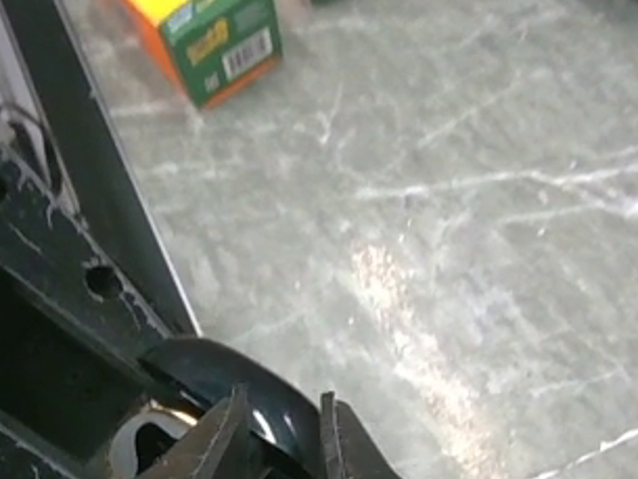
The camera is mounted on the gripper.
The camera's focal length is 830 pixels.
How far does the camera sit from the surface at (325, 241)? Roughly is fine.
19in.
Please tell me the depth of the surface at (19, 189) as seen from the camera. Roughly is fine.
7in.
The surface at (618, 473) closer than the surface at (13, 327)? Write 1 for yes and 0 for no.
0
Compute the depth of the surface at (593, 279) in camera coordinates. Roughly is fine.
18in.
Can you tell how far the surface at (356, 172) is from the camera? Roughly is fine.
20in.
